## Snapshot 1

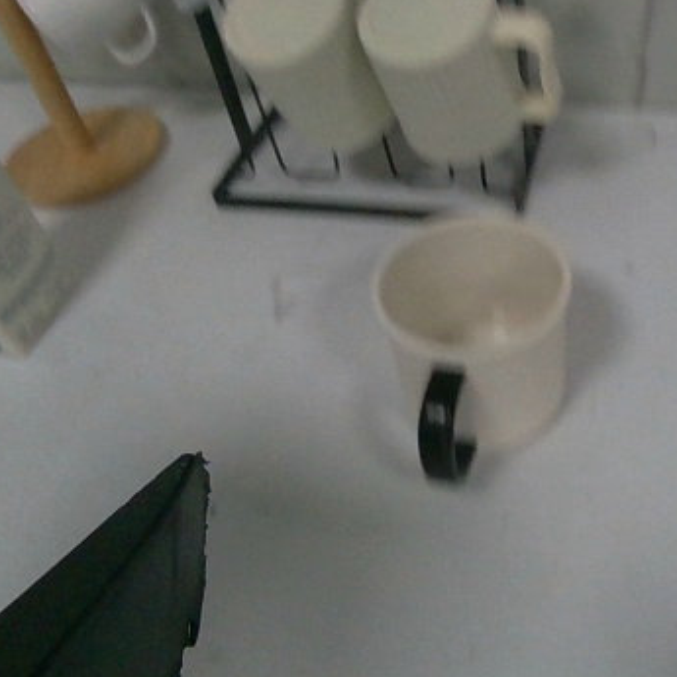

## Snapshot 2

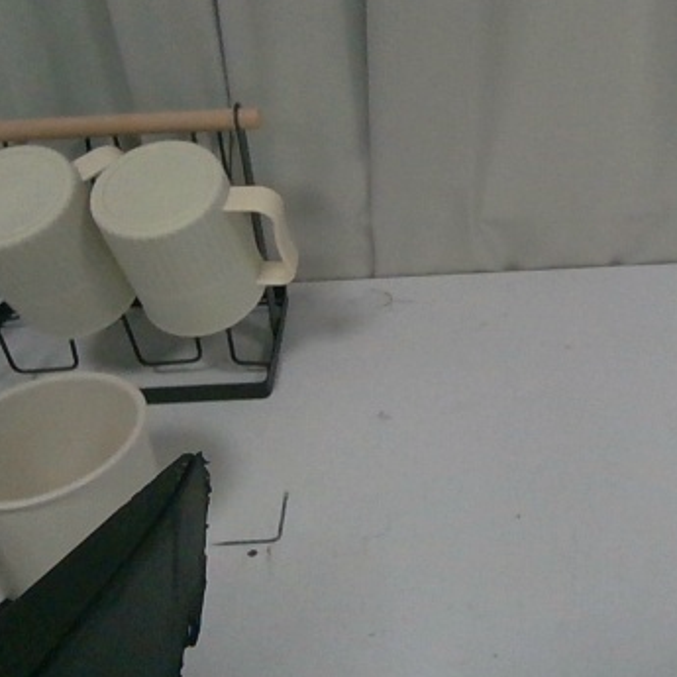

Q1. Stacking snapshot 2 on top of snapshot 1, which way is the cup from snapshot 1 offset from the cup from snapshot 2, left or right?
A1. Right

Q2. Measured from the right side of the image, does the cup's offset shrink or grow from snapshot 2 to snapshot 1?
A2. Shrink

